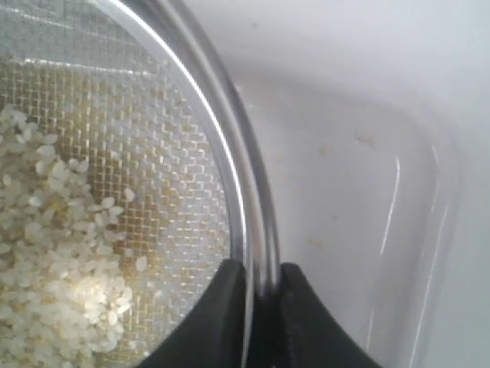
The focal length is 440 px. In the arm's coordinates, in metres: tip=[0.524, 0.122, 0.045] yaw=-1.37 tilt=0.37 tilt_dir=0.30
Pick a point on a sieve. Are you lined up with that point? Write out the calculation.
Sieve: pixel (125, 79)
Where the gripper would land: (260, 315)
Gap right in the image ≈ -0.038 m
Gap up in the image ≈ 0.064 m
Image right, in the arm's axes = (cos(yaw), sin(yaw)) = (cos(-1.37), sin(-1.37)) = (0.199, -0.980)
Image up, in the arm's axes = (-sin(yaw), cos(yaw)) = (0.980, 0.199)
Move = gap right × image right + gap up × image up = -0.038 × (0.199, -0.980) + 0.064 × (0.980, 0.199) = (0.055, 0.050) m
Goal = tip + move = (0.524, 0.122) + (0.055, 0.050) = (0.579, 0.172) m
Distance to move = √(0.055² + 0.050²) = 0.074 m
Lined up (within 0.02 m)? 0.074 ≥ 0.02, so no
